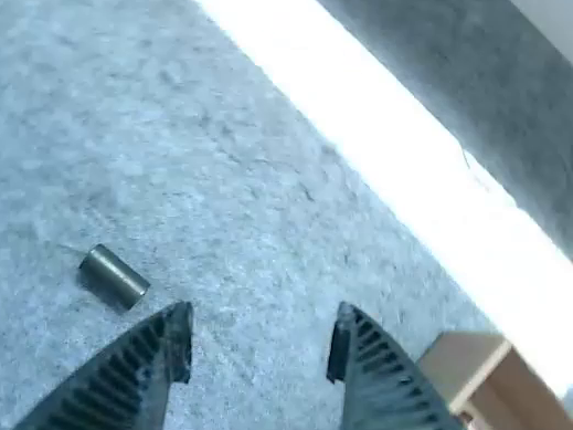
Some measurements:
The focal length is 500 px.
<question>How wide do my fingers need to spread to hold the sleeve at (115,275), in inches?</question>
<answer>0.6 in</answer>
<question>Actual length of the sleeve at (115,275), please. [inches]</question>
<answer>1.4 in</answer>
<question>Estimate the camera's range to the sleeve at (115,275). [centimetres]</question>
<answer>25.4 cm</answer>
